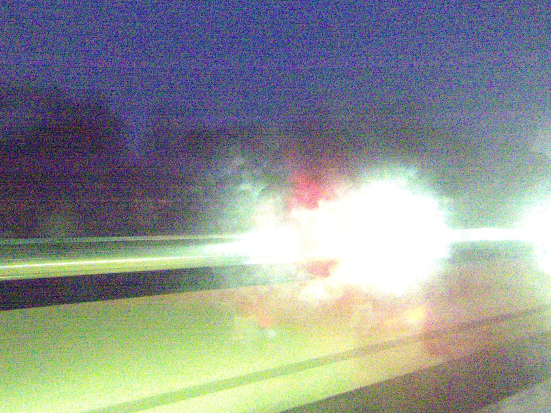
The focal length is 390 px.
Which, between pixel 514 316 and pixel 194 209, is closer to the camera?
pixel 514 316

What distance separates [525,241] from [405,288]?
7.88 metres

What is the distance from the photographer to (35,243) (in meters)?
24.4

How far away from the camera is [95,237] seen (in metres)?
26.4

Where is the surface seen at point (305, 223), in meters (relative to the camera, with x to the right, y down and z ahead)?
(3.09, 1.80, 42.71)

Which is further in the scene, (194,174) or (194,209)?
(194,174)

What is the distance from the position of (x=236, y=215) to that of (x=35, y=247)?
18.9m

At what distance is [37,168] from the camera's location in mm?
37816

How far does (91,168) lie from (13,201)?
6.32 metres

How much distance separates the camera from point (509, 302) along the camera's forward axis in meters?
5.06

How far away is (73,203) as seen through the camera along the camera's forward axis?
31235 millimetres

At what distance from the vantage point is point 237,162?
42144 mm

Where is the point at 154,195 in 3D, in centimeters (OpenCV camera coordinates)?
(-1174, -105, 3665)

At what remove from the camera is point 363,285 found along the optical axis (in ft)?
12.1

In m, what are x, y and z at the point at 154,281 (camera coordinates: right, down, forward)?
(-1.49, 0.88, 4.65)

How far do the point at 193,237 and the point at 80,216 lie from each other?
31.2ft

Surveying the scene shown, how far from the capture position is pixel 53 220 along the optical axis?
28853mm

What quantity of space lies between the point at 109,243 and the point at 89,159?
29.7 feet

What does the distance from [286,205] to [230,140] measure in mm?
9645

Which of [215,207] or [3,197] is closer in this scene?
[3,197]

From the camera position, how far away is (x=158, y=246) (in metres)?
25.4

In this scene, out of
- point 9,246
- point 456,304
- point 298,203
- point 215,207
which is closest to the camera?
point 456,304

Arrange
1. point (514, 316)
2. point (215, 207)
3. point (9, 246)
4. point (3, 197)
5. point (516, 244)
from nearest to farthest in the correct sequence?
point (514, 316)
point (516, 244)
point (9, 246)
point (3, 197)
point (215, 207)
